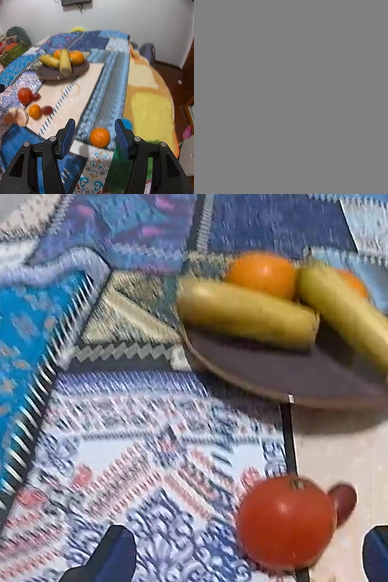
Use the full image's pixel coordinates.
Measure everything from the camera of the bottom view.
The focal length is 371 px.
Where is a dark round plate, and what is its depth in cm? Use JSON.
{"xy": [310, 380], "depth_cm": 26.2}
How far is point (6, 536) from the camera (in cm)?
15.9
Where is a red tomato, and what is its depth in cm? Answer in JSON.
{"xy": [285, 528], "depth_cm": 16.4}
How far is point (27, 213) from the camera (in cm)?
37.6
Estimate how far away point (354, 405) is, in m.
0.22
